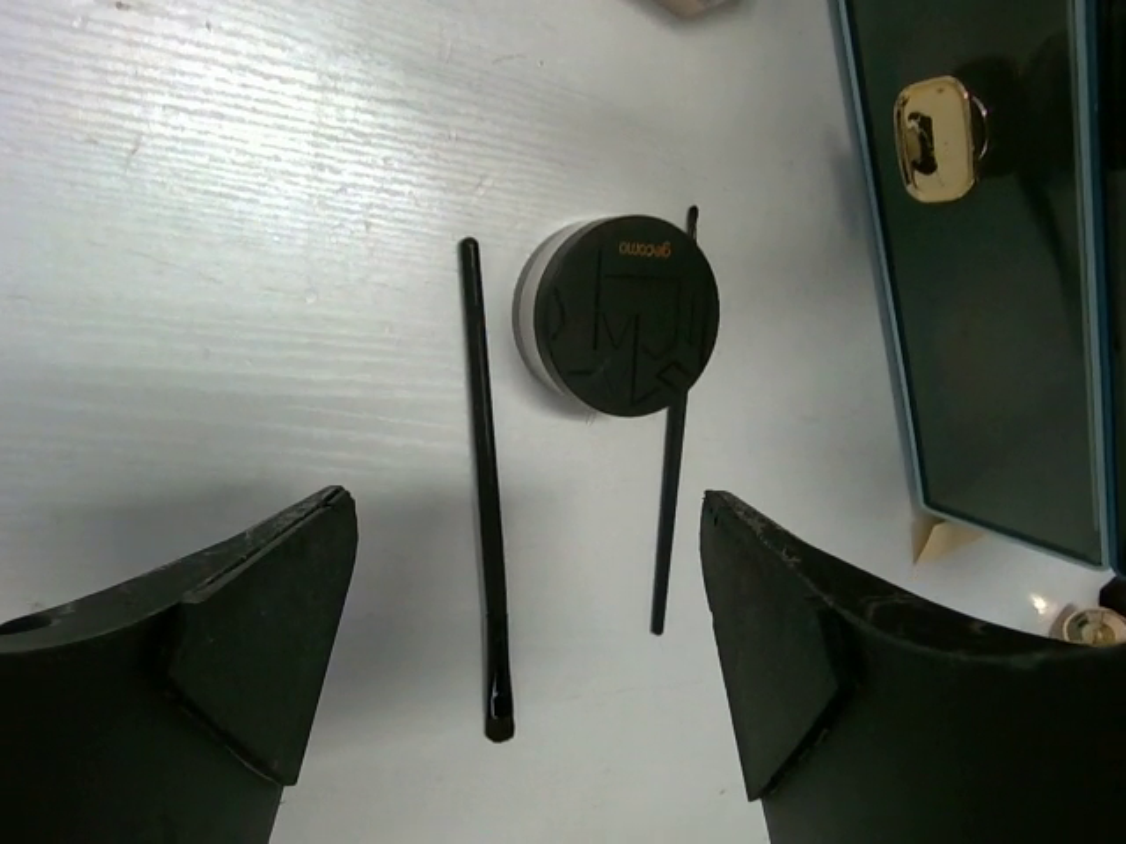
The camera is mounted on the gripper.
- If we keep only the pixel columns to the right of the compact at (616, 317)'s center, is the gold handle at (938, 123)'s center kept?
- Yes.
- After rotating the image a quarter turn to the left, would the sticks at (481, 493) sit above or below the gold handle at (938, 123)?
- Below.
- Suppose you tipped the photo onto its side so its top edge faced right. Which of the compact at (616, 317) or the sticks at (481, 493) would sit nearer the left edge?
- The sticks.
